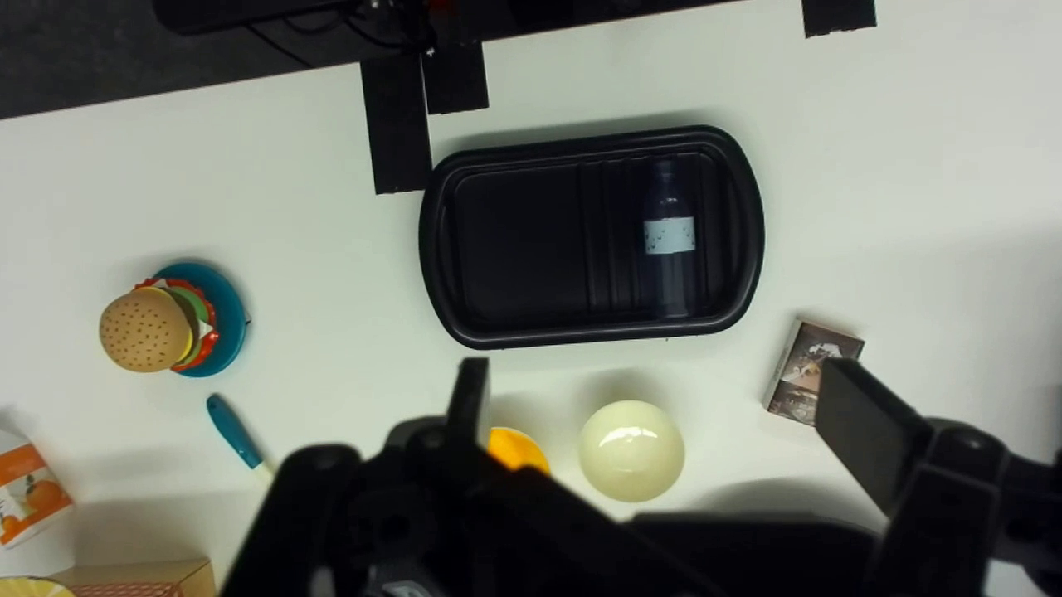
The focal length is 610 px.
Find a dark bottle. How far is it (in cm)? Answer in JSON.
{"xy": [669, 236], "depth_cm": 44.1}
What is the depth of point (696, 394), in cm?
49.0
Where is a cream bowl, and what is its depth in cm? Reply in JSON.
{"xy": [631, 452], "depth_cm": 48.4}
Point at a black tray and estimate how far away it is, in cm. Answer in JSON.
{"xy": [523, 248], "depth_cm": 49.3}
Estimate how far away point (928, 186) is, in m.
0.454
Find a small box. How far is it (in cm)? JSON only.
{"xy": [801, 372], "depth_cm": 46.4}
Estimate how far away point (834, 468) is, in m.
0.487
